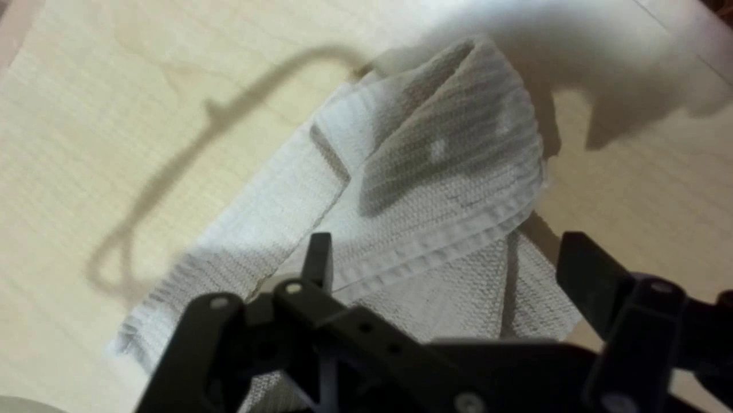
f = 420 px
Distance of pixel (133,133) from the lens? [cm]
From where the picture was taken, pixel (133,133) is about 23.5 centimetres away.
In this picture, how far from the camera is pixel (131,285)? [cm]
The distance between the lens and pixel (131,285) is 24.7 centimetres.
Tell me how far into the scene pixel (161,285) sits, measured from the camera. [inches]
Relative to the camera, pixel (161,285) sits at a depth of 9.5 inches.
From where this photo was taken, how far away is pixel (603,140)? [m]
In this image, the depth of pixel (603,140) is roughly 0.232 metres.
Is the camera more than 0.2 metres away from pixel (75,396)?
yes
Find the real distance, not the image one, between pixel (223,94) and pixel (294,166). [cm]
The vector from pixel (223,94) to pixel (294,166) has a length of 5.7 centimetres.
